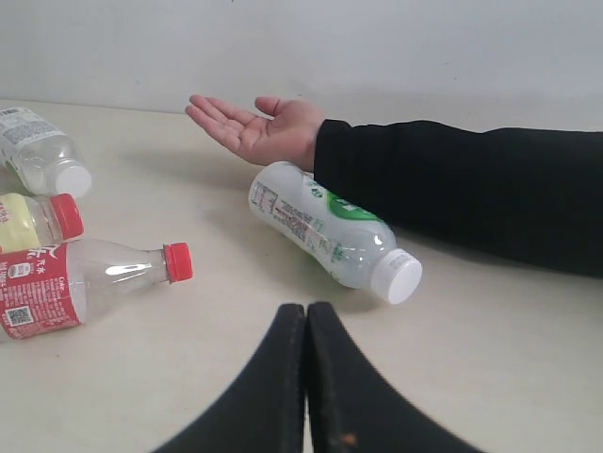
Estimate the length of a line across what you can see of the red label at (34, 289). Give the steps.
Real size ~ 6.0 cm
Edge pixels: (27, 250), (42, 333)
Size in the image = sqrt((42 - 27)**2 + (333 - 250)**2) = 84 px
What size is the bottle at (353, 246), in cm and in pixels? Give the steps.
Real size ~ 17.1 cm
Edge pixels: (256, 178), (414, 289)
Size in the image = sqrt((414 - 256)**2 + (289 - 178)**2) = 193 px
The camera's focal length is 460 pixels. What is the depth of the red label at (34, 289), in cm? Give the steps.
Depth = focal length * real size / size in the image = 460 * 6.0 / 84 = 32.9 cm
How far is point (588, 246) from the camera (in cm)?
37.6
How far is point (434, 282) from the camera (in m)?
0.42
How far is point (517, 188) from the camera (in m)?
0.38
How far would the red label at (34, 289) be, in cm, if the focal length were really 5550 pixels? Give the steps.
Depth = focal length * real size / size in the image = 5550 * 6.0 / 84 = 396.4 cm
